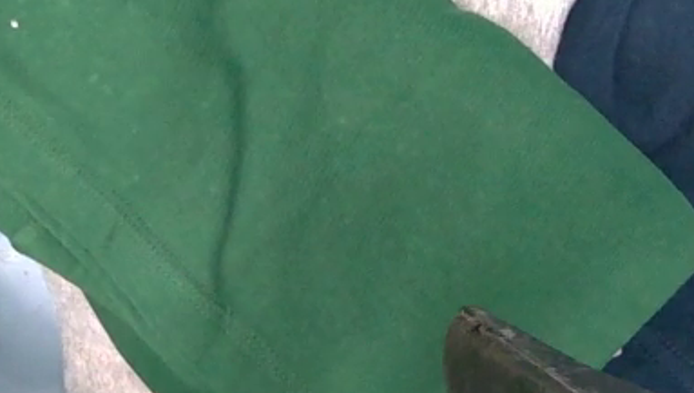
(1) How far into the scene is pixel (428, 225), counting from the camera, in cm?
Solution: Around 25.3 cm.
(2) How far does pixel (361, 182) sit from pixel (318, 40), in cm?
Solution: Around 4.9 cm.
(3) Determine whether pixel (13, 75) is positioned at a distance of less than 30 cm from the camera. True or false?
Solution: True.
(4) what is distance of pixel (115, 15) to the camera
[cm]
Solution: Around 25.3 cm.
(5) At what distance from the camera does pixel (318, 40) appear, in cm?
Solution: Around 26.2 cm.
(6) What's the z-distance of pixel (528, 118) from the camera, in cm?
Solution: Around 25.9 cm.
